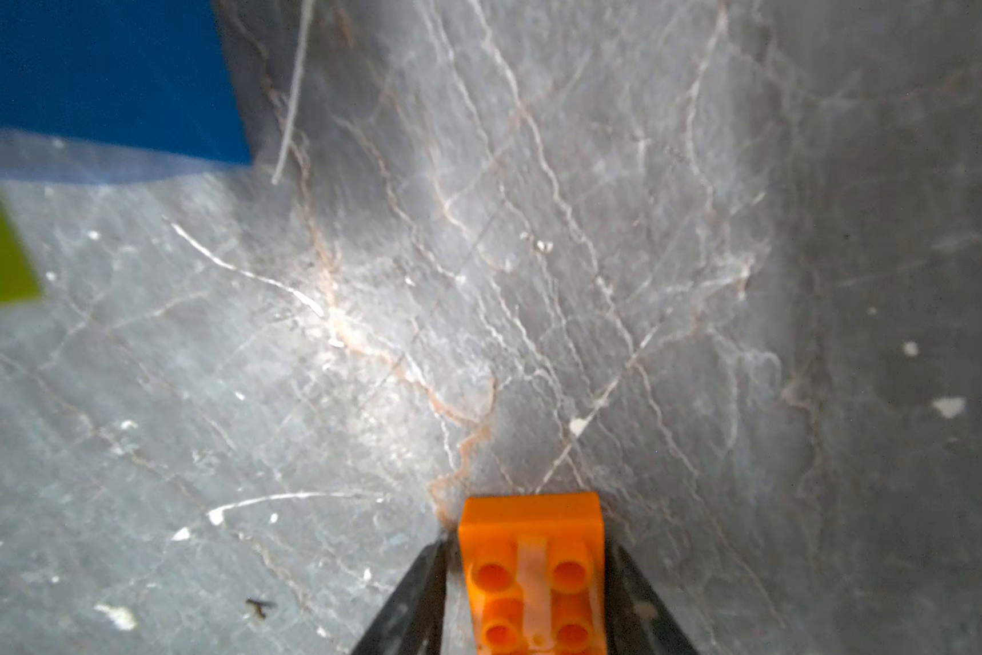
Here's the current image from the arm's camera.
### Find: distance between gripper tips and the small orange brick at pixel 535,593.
8 mm.

